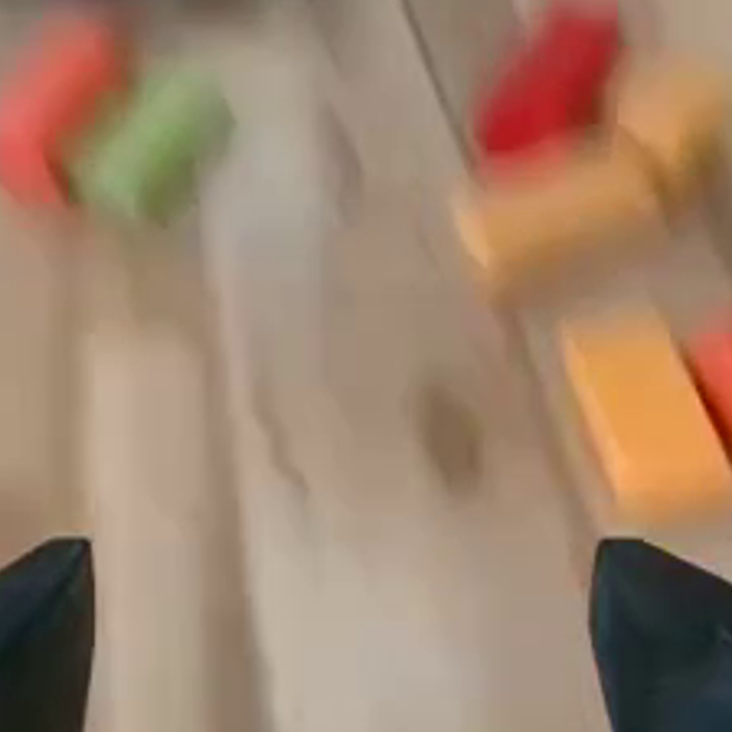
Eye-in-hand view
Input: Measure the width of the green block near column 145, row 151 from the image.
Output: 3.6 cm
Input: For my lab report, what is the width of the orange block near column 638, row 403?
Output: Just about 3.1 cm.
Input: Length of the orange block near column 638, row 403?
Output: Somewhere around 6.0 cm.
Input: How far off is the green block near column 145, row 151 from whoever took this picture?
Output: That's 37.4 cm.
